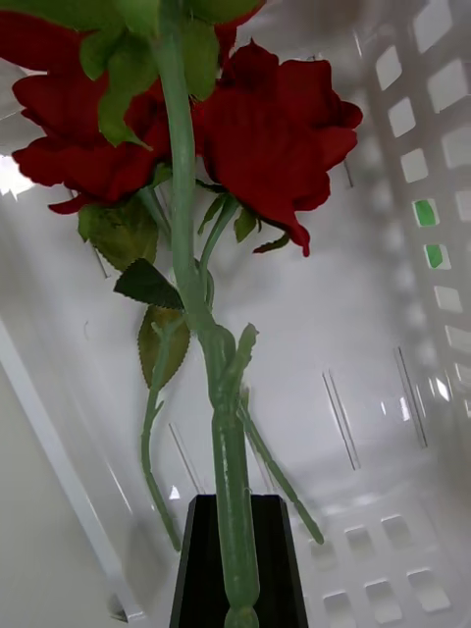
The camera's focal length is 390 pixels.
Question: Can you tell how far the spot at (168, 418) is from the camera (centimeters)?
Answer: 26 centimeters

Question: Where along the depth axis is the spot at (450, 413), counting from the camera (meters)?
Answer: 0.25 meters

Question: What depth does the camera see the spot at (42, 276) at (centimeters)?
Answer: 24 centimeters

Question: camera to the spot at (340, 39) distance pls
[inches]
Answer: 8 inches

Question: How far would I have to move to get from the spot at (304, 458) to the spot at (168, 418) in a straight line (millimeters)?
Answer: 95 millimeters

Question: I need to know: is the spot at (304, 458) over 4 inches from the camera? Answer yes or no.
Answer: yes

